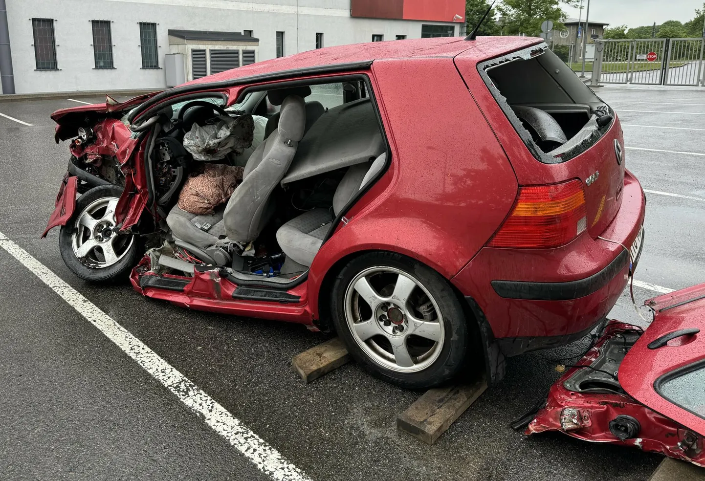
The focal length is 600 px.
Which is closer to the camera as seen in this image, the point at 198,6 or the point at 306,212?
the point at 306,212

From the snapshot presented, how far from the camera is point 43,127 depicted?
45.1 ft

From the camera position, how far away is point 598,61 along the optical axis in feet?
83.9

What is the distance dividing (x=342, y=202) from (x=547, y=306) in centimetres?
125

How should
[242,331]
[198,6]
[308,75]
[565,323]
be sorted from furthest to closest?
[198,6]
[242,331]
[308,75]
[565,323]

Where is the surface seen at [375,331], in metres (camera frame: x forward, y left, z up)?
(2.99, -0.11, -0.45)

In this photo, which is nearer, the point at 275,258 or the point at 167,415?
the point at 167,415

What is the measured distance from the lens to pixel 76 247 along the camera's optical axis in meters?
4.48

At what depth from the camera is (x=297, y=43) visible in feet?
101

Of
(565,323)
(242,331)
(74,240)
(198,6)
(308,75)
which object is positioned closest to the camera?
(565,323)

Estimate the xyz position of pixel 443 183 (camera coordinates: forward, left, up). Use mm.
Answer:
(2617, -395, 248)

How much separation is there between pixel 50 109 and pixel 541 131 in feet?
59.8

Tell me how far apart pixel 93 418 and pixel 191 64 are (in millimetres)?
24110

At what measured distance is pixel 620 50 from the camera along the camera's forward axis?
27438 millimetres

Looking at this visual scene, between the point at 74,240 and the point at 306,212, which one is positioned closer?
the point at 306,212

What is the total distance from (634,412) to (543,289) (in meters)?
0.58

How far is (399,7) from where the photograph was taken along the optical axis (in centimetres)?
3425

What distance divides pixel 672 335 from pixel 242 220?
7.69 feet

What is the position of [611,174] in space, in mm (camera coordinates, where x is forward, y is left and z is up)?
(2943, -1270, 324)

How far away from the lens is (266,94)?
3.81 metres

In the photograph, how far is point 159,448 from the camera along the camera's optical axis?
8.67ft

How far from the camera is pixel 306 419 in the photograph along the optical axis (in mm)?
2848

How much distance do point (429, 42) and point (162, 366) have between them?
2310mm
